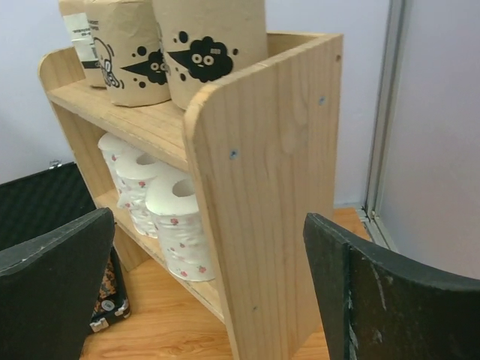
1. Measure the gap from the fingertips to the tan paper roll at x=213, y=30. In mm, please.
181
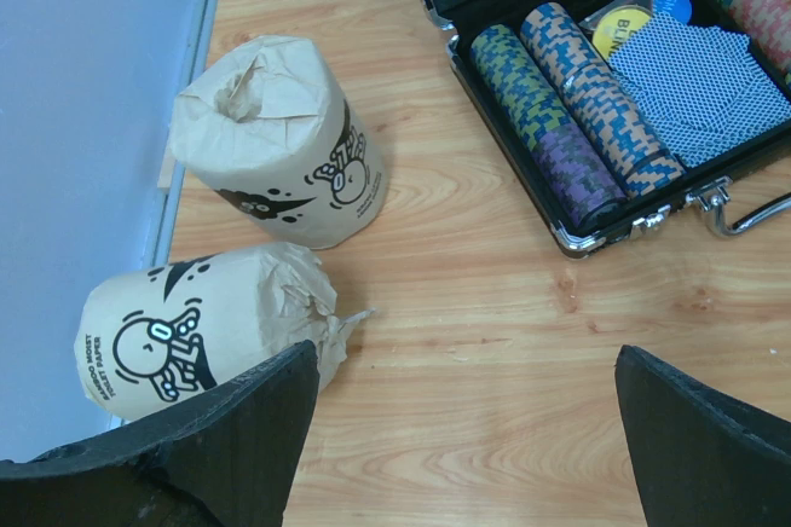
2. Measure the gap from the fingertips to the tan paper roll at x=189, y=320. In mm, please.
214
